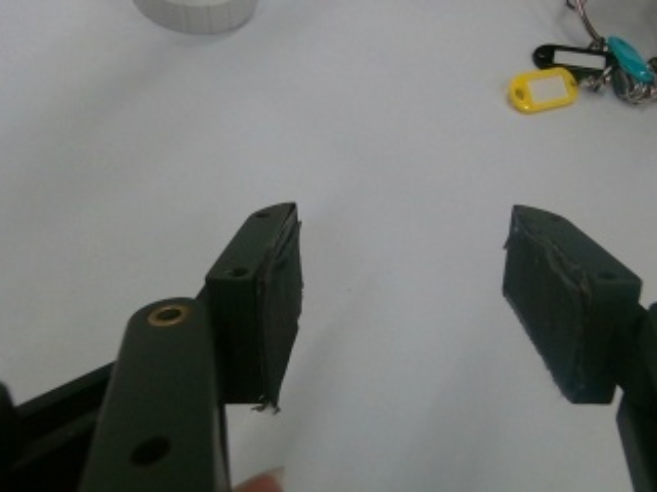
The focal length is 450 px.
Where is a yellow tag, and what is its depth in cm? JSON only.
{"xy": [543, 89], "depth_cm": 24.5}
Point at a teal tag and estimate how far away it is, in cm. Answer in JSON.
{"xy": [633, 64], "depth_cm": 25.3}
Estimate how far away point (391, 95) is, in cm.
22.5
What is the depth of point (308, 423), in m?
0.153
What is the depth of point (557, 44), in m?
0.274
